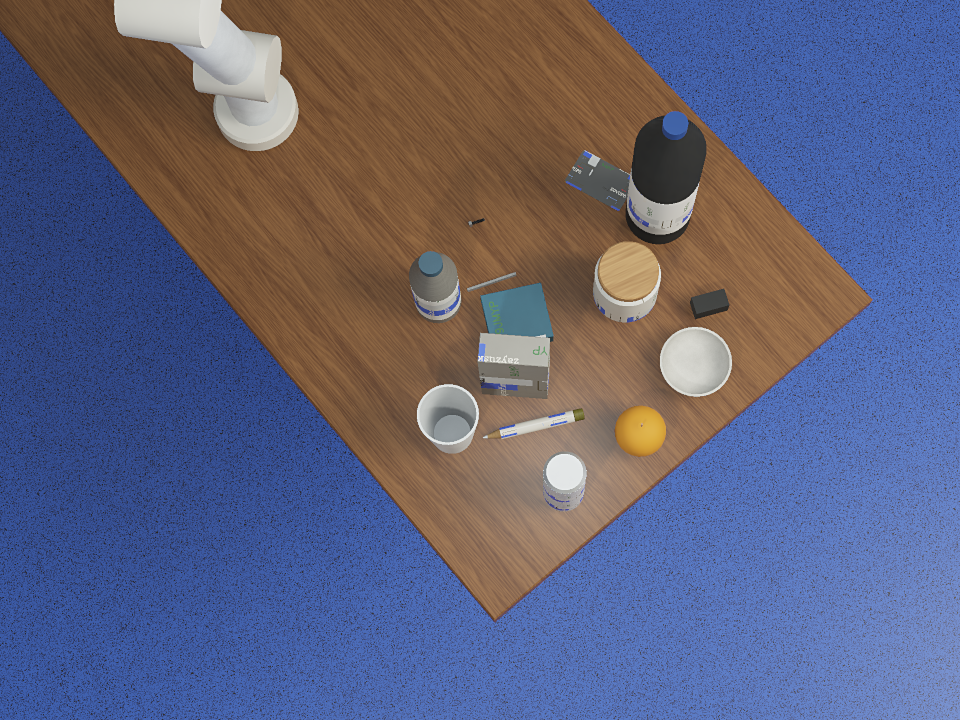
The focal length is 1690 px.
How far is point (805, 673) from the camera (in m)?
2.859
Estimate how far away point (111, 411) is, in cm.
302.2
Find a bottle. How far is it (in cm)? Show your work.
Location: (664, 178)
Opposite edges: (631, 169), (697, 185)
Size in pixels = sqrt((697 - 631)**2 + (185 - 169)**2) = 68 px
Real size ~ 8.4 cm
Depth = focal length * real size / size in pixels = 1690 * 8.4 / 68 = 208.8 cm
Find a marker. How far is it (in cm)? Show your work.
Location: (538, 424)
Opposite edges: (483, 437), (583, 413)
Size in pixels = sqrt((583 - 483)**2 + (437 - 413)**2) = 103 px
Real size ~ 13.4 cm
Depth = focal length * real size / size in pixels = 1690 * 13.4 / 103 = 219.9 cm
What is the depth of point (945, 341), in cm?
300.1
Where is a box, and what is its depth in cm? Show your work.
Location: (518, 312)
Opposite edges: (486, 325), (547, 311)
Size in pixels = sqrt((547 - 486)**2 + (325 - 311)**2) = 63 px
Real size ~ 8.3 cm
Depth = focal length * real size / size in pixels = 1690 * 8.3 / 63 = 222.7 cm
